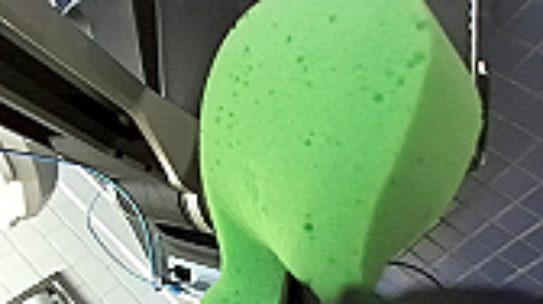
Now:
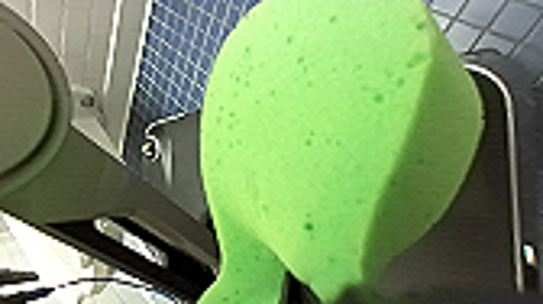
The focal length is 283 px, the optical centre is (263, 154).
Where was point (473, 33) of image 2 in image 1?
out of view
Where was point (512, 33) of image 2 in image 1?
out of view
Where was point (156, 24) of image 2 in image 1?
out of view
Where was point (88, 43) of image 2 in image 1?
out of view
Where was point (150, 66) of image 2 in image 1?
out of view
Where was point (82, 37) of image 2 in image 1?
out of view
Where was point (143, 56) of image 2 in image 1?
out of view
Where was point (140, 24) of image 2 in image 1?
out of view
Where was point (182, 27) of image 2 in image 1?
out of view
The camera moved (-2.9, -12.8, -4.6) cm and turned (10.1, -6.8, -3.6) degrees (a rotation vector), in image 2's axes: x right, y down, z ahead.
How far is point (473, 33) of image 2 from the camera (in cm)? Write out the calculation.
Same point in image 1: out of view, so can't triangulate
Estimated depth ≈ 47.2 cm
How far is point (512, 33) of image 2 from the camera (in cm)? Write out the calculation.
Same point in image 1: out of view, so can't triangulate
Estimated depth ≈ 44.2 cm
